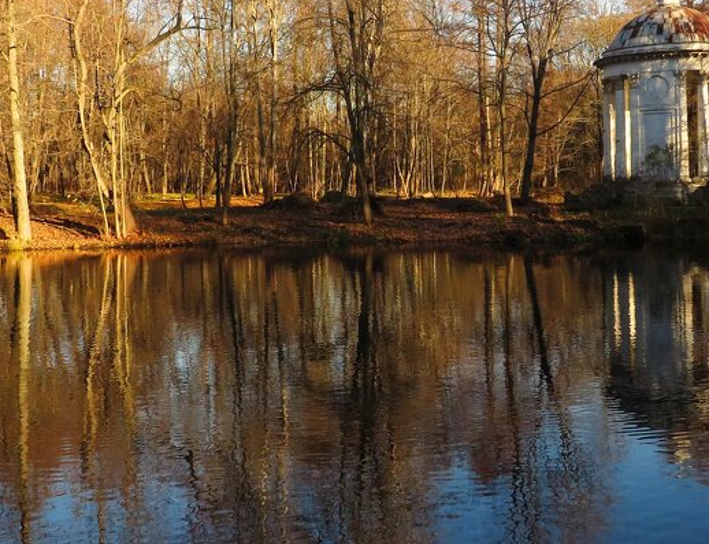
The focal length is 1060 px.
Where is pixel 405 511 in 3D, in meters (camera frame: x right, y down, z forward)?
(0.41, 1.90, 8.55)

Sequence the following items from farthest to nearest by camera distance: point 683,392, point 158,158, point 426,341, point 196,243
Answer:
point 158,158 > point 196,243 > point 426,341 > point 683,392

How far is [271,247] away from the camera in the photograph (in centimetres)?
3737

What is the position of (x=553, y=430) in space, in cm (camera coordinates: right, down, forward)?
(204, 162, 1092)

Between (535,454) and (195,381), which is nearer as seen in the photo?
(535,454)

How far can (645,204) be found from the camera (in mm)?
40704

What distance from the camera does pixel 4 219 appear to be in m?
41.4

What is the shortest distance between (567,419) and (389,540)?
4005 millimetres

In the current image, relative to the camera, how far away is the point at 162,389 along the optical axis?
43.9 feet

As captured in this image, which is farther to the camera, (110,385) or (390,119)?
(390,119)

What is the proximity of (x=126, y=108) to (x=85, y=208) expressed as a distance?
8142 millimetres

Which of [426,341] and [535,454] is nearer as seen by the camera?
[535,454]

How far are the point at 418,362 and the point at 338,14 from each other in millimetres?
29534

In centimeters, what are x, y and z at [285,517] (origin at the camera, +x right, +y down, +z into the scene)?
(-54, 192, 848)

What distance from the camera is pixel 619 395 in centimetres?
1259

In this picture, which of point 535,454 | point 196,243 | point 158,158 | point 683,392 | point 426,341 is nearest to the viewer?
point 535,454

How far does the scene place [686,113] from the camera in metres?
44.4

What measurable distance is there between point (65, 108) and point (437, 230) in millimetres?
19978

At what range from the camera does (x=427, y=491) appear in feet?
29.8

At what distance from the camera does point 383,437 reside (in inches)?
427

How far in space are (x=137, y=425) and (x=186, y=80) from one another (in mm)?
47852

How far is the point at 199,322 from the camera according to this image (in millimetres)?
19365

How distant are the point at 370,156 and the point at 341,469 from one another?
39157mm
